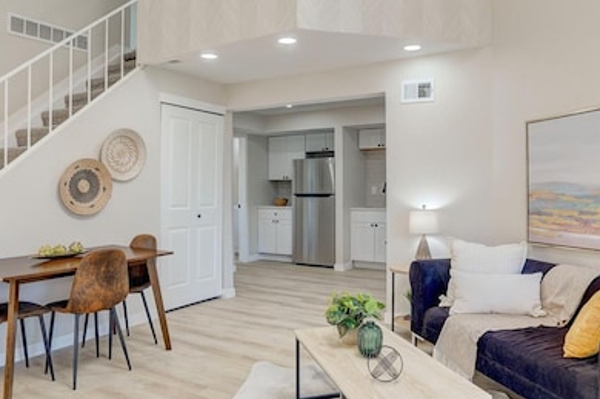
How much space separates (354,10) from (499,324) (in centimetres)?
253

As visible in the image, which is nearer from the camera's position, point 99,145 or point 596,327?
point 596,327

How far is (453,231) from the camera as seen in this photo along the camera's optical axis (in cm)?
425

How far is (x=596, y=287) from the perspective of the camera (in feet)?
9.44

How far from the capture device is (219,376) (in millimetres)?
3245

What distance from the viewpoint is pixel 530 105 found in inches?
145

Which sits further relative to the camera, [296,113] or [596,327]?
[296,113]

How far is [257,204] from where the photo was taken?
8508 millimetres

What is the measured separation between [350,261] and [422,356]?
514 centimetres

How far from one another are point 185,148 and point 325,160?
9.79 feet

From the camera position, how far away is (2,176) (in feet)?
11.5

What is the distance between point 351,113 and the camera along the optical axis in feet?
23.4

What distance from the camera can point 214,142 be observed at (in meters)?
5.45

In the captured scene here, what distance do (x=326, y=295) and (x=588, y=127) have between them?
343 cm

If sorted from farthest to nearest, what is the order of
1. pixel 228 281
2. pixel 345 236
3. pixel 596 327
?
1. pixel 345 236
2. pixel 228 281
3. pixel 596 327

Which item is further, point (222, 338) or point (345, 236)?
point (345, 236)

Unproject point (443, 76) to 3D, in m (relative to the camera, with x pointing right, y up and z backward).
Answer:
(1.33, 1.14, -4.25)

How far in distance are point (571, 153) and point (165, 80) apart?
12.4 feet

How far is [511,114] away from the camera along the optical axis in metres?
3.85

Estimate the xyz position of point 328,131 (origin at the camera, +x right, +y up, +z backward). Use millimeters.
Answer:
(489, 1144, -7804)

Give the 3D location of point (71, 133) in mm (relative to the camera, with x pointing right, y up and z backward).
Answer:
(-1914, 558, -3945)

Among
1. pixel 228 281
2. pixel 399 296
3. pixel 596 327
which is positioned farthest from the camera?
pixel 228 281

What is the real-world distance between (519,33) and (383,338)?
279 cm
